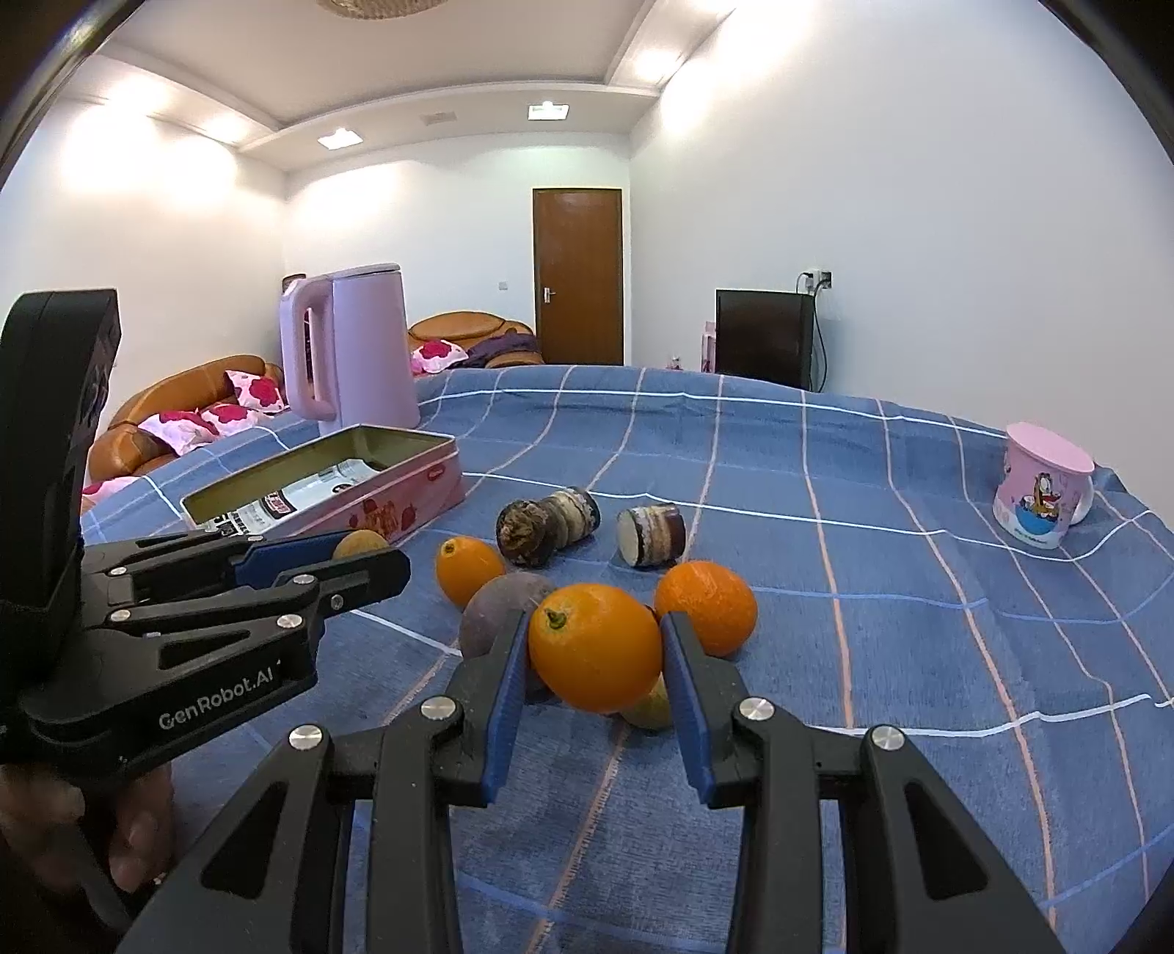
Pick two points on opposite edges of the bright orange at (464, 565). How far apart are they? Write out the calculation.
True span: about 3.3 cm
Endpoints: (440, 588), (489, 544)
Span in the image = sqrt((489 - 440)^2 + (588 - 544)^2) = 66 px
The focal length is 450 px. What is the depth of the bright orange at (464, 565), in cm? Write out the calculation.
Distance from the camera = focal length * true span / span in the image = 450 * 3.3 / 66 = 22.5 cm
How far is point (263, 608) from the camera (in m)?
0.094
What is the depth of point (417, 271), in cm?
368.6
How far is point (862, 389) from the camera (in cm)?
134.5
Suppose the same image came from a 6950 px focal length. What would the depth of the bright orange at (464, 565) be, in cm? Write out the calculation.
Distance from the camera = focal length * true span / span in the image = 6950 * 3.3 / 66 = 347.5 cm
